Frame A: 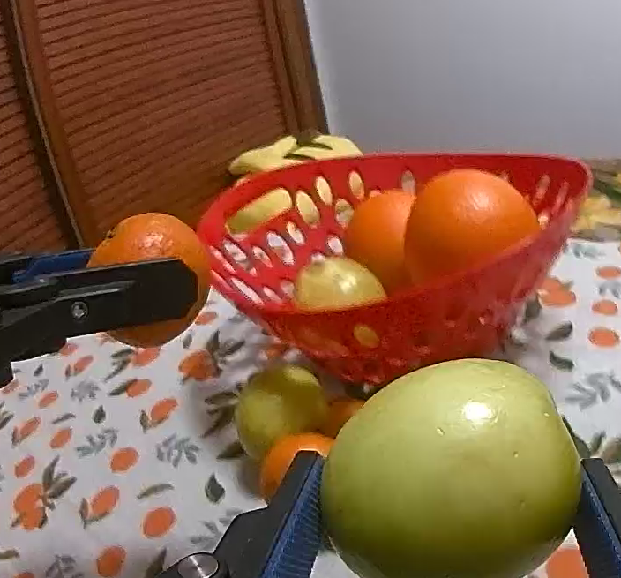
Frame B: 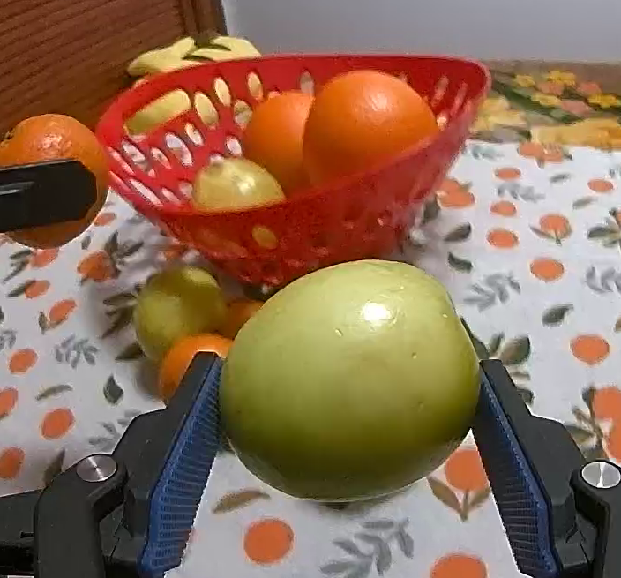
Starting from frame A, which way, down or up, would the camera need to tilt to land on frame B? down
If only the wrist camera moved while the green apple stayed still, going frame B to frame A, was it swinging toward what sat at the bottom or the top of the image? the top
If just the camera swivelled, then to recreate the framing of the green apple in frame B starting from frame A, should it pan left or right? right
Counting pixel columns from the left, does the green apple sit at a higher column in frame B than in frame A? no
